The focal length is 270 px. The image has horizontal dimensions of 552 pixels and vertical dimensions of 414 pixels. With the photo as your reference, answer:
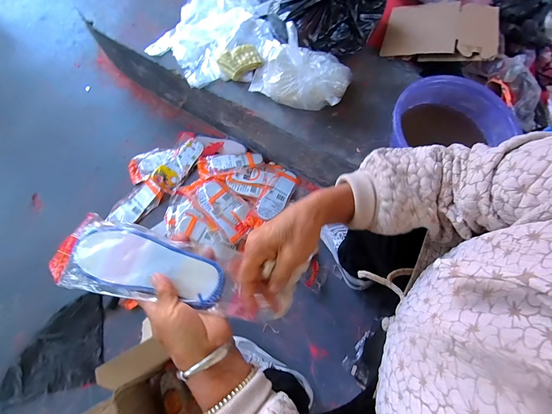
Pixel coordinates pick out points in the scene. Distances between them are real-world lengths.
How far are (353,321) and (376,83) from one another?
66.8 centimetres

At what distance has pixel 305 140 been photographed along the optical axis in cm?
69.6

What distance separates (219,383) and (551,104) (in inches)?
41.61

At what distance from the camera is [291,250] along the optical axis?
267 millimetres

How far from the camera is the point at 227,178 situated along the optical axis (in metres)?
0.800

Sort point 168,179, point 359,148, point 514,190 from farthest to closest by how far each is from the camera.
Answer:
1. point 168,179
2. point 359,148
3. point 514,190

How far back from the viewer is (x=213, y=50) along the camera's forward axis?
74.2 centimetres

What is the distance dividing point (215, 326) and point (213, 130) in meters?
0.723

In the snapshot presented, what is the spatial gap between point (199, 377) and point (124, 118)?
36.95 inches

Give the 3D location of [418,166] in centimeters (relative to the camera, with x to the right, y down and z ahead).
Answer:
(16.1, -4.6, 30.2)

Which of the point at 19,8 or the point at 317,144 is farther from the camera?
the point at 19,8

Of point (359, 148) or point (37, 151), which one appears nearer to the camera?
point (359, 148)

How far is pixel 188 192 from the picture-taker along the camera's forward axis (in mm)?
762

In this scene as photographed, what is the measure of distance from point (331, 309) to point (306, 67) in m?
0.615

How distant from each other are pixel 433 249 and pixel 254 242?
0.830ft

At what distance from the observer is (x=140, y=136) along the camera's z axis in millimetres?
919

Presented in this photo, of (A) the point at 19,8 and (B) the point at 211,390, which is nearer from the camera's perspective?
(B) the point at 211,390

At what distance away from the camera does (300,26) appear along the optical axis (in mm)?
680

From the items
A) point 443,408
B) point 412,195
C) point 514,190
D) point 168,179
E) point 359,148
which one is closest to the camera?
point 443,408

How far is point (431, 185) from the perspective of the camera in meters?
0.294

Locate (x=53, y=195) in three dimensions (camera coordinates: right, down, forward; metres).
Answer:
(-0.748, -0.039, 0.896)

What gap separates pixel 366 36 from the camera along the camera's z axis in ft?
2.483

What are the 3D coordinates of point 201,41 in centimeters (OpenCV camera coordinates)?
(-20.9, -46.9, 75.5)
